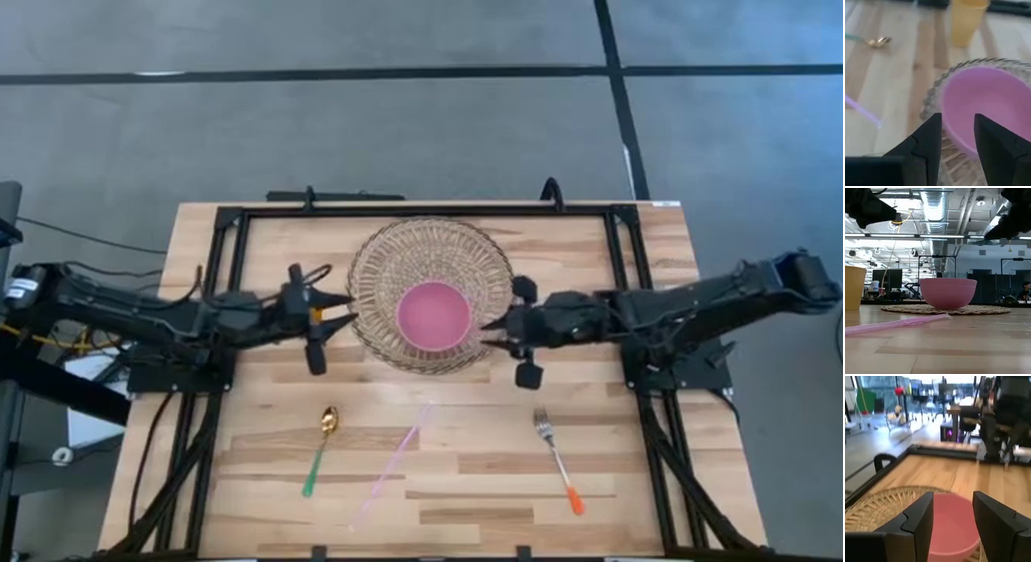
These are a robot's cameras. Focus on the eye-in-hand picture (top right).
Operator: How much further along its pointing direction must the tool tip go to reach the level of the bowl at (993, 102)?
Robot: 17.7 cm
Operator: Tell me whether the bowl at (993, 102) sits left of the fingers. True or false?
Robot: false
